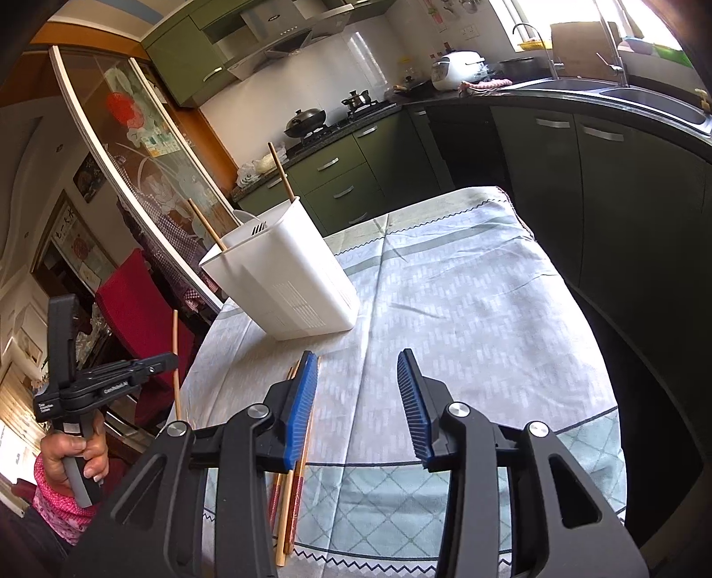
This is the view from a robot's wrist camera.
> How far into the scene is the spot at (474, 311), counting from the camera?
26.1 cm
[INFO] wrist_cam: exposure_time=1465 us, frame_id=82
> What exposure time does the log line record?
1465 us
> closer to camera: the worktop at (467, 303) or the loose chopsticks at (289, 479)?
The loose chopsticks
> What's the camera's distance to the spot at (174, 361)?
25.0 cm
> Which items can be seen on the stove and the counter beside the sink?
Dark pots, a white appliance and a folded cloth.
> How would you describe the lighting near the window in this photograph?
The window area is very bright and appears overexposed.
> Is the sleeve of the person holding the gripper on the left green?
No, the sleeve is pink.
